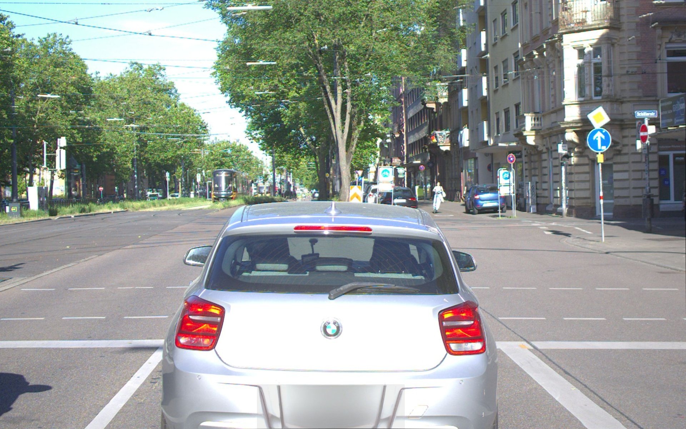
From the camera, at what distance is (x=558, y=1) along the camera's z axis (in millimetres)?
57637

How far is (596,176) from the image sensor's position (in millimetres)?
51311

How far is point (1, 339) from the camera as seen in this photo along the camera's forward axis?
11.9 meters

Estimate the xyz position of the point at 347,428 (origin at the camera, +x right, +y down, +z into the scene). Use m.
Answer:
(0.04, 1.13, 6.35)

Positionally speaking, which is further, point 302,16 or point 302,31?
point 302,16

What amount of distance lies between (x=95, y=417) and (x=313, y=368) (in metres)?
2.25

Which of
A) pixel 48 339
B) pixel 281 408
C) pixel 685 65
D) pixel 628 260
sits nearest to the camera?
pixel 281 408

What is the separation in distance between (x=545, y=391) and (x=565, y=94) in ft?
156

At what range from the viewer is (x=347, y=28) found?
6573 centimetres

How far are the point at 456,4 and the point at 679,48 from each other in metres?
20.9

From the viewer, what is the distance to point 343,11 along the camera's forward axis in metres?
61.9

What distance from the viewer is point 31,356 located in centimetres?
1082

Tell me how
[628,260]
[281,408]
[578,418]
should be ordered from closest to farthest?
1. [281,408]
2. [578,418]
3. [628,260]

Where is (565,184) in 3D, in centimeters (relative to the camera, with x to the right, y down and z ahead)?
(1067, -122, 5824)

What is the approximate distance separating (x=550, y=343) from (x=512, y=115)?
6062 centimetres

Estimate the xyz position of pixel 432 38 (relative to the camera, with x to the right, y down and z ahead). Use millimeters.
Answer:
(4770, -8877, 63803)

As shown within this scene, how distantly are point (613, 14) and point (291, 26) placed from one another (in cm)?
2521

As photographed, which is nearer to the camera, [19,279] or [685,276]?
[19,279]

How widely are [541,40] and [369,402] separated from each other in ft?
189

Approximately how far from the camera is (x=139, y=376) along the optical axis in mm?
9670

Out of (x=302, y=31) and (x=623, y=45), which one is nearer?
(x=623, y=45)

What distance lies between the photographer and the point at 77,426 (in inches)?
306

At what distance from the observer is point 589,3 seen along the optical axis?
5107 centimetres
